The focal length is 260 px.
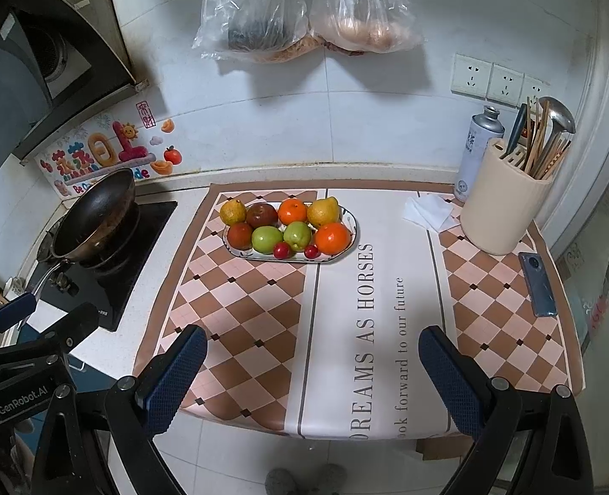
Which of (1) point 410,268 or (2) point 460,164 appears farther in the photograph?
(2) point 460,164

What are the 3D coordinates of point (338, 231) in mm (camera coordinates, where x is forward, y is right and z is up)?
(463, 61, 29)

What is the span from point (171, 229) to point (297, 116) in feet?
1.38

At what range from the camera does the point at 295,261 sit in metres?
0.47

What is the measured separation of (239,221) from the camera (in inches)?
20.60

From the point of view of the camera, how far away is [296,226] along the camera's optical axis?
0.49 metres

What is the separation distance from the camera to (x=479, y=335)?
35.7 centimetres

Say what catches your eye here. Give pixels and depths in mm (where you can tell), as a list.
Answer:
- spray can [479, 151]
- cream utensil holder [504, 202]: 363 mm
- oval plate [353, 230]: 506 mm
- white tissue [428, 213]: 518 mm
- phone [536, 283]

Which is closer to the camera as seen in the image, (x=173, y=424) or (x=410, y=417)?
(x=410, y=417)

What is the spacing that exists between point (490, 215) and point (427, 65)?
1.066 feet

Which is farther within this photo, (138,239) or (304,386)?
(138,239)

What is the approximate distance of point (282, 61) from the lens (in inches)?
15.66

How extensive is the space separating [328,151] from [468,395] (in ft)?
1.99

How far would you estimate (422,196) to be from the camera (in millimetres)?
582

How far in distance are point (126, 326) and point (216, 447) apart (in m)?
0.84

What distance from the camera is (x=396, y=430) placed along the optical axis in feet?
0.96

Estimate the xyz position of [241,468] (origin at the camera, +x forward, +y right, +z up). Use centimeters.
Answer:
(80.8, -28.3, -95.6)

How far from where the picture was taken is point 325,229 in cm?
47.0
